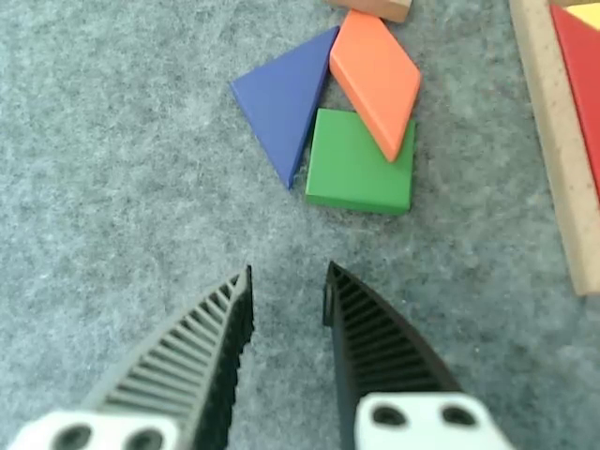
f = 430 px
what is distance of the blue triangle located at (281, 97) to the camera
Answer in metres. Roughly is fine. 0.15 metres
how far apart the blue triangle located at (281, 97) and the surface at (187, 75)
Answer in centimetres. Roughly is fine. 4 centimetres
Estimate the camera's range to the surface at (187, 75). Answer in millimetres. 160 millimetres
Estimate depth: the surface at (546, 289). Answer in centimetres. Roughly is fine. 14 centimetres
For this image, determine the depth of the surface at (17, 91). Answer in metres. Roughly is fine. 0.16 metres
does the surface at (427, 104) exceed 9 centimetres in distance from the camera yes
